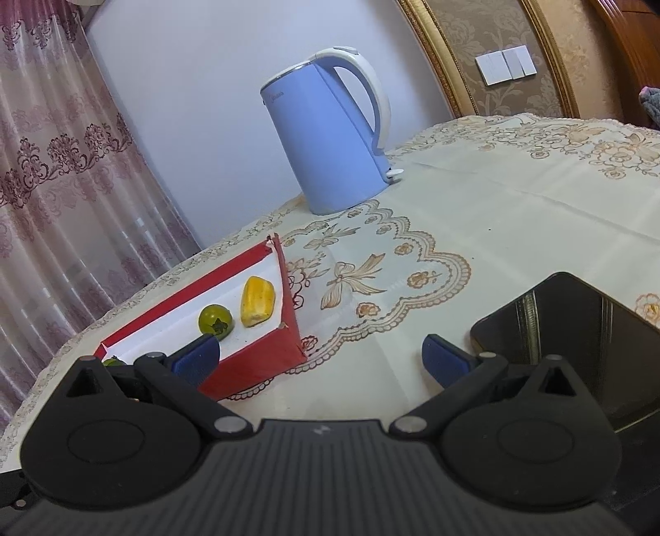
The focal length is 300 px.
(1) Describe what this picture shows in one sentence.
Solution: A black gripper is held over a table with a patterned cloth, on which there are an electric kettle, an open box holding a yellow item and a round green one, and a dark glossy device.
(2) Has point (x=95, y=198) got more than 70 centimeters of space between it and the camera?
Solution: Yes.
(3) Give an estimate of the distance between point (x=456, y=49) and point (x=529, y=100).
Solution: 25.8 centimeters.
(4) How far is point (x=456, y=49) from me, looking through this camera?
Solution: 64.4 centimeters.
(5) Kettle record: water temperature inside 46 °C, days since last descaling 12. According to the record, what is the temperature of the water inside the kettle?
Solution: 46 °C
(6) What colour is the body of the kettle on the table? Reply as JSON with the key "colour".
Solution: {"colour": "blue"}
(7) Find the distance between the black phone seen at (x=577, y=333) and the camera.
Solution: 10.9 centimeters.
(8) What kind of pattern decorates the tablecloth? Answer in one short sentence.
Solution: The tablecloth has a floral pattern with scalloped, lace-like borders.
